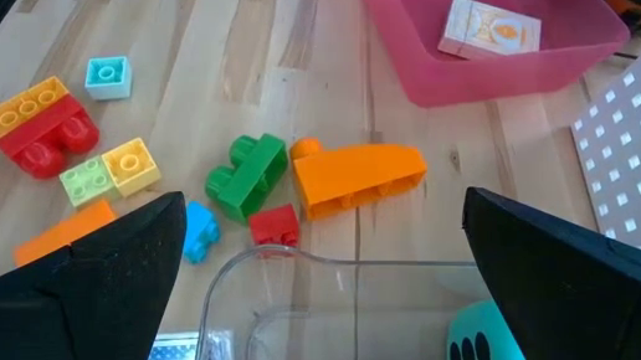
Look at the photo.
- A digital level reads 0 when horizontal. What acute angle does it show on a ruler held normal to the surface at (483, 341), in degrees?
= 8
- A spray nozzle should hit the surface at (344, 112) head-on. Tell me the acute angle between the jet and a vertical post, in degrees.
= 0
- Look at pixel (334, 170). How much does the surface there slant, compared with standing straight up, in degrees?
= 89
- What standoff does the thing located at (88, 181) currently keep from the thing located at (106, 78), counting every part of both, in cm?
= 7
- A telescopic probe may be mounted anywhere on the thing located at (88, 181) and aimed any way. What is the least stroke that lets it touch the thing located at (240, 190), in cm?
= 7
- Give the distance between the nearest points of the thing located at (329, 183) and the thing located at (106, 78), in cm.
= 16
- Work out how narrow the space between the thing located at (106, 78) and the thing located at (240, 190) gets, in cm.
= 12
